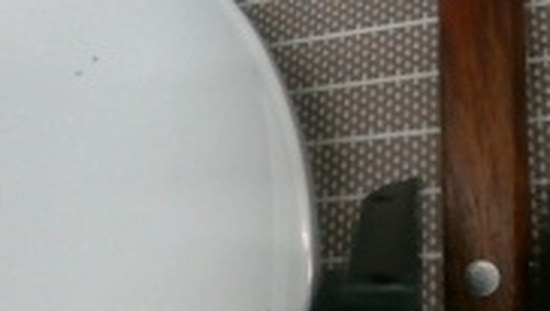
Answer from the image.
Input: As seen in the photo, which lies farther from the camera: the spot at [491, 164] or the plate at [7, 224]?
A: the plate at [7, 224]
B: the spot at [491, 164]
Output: A
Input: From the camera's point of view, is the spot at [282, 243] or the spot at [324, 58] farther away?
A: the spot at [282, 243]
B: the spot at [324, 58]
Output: B
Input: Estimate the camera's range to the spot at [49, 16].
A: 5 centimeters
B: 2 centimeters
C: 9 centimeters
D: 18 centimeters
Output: D
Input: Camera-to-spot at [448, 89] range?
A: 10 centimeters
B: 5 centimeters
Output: A
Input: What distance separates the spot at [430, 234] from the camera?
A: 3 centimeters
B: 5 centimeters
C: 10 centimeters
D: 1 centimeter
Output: C
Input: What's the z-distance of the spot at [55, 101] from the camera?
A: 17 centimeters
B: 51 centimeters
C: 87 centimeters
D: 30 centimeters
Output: A
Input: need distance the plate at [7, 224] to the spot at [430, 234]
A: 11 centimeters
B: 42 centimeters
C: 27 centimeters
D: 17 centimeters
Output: A
